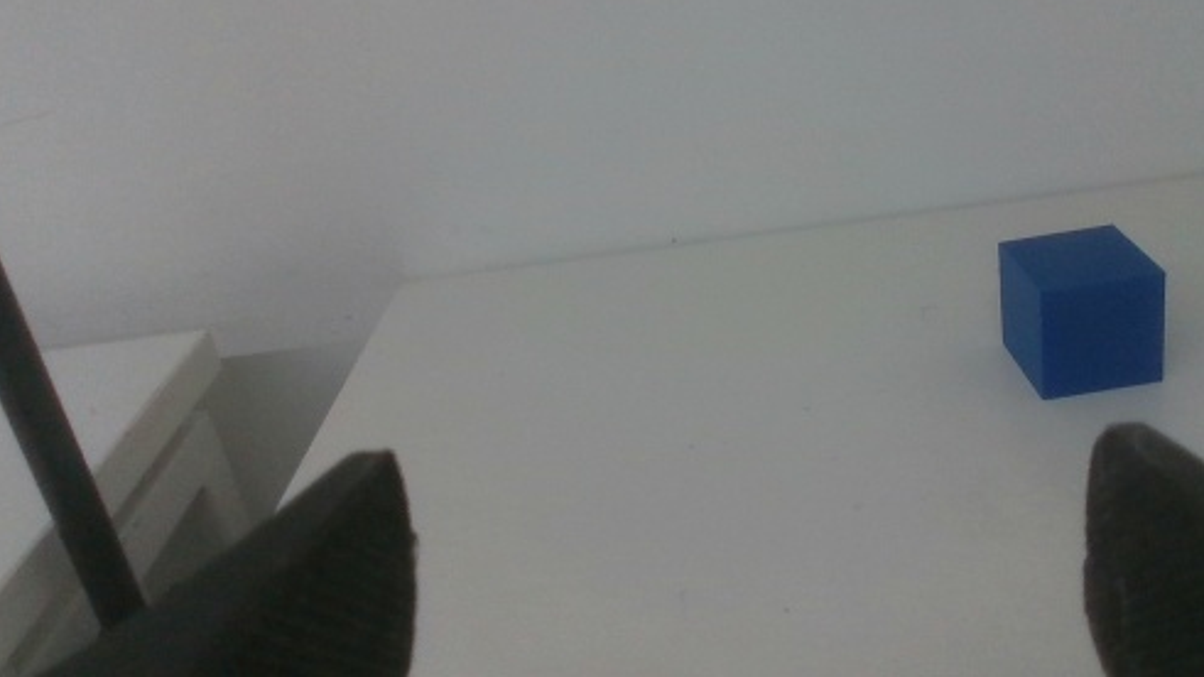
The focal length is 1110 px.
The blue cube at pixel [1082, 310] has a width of 6.6 cm.
